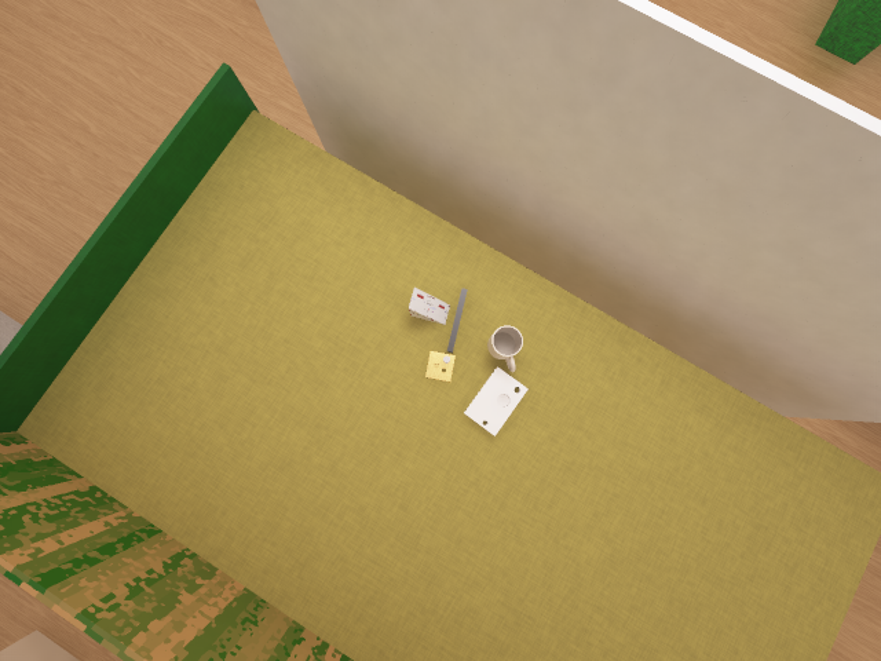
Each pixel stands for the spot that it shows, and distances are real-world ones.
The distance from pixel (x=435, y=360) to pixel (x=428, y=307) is 0.134 metres.
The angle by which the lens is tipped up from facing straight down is 8°.
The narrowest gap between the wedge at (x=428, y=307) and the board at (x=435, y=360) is 0.073 metres.
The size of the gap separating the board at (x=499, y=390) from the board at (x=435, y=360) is 0.071 metres.
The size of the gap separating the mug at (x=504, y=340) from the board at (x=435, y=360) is 0.085 metres.
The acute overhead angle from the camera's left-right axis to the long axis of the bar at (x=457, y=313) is 77°.
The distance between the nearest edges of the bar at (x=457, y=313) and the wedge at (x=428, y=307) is 0.019 metres.
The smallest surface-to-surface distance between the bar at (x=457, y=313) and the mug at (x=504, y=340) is 0.082 metres.
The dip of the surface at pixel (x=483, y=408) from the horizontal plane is 0°.
